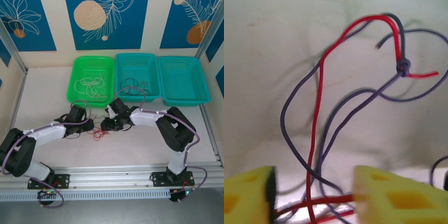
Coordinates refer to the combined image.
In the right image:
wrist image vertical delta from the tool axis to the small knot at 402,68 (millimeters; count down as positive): -21
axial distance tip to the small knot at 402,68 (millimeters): 66
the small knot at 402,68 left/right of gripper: right
